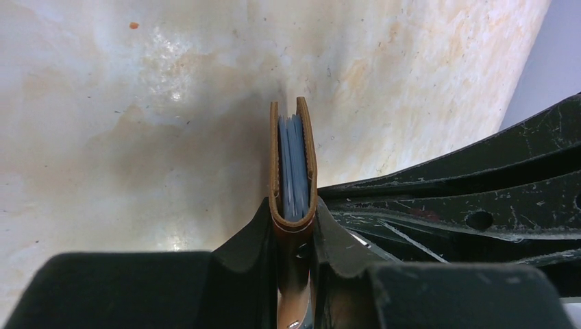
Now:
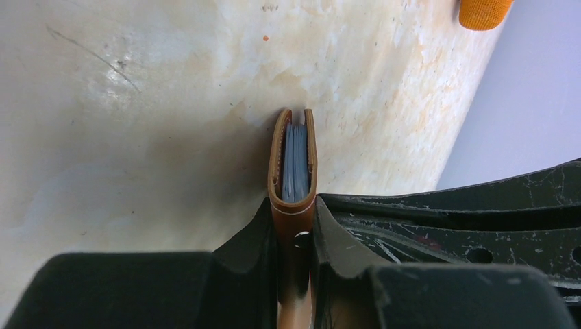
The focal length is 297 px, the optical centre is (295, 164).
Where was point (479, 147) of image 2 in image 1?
[565, 57]
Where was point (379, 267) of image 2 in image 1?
on the gripper
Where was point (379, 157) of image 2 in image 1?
[390, 108]
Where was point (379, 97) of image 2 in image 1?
[364, 40]
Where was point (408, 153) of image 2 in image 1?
[439, 91]
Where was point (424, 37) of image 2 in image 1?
out of view
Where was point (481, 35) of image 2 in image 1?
out of view
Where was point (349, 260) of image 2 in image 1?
on the gripper
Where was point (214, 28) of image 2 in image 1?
[44, 38]
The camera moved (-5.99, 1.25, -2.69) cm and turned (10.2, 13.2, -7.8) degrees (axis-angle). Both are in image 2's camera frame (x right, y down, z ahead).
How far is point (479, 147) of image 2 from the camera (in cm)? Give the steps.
In image 1: (565, 57)
Lens distortion: small
Without the rotation = (565, 57) rotated by (-10.2, -13.2, 7.8) degrees = (460, 151)
Disparity in x = 460 - 479 = -19 px
Pixels from centre = 460 - 295 = 165 px
Depth = (focal length · move right - pixels from centre · move ahead) / disparity = (297 · (-5.99) - 165 · (-2.69)) / (-19) = (-1779.03 - (-443.85)) / (-19) = -1335.18 / (-19) = 70.3 cm
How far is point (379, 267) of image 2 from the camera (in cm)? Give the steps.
In image 1: it moves with the camera, so can't triangulate
Depth ≈ 4.0 cm
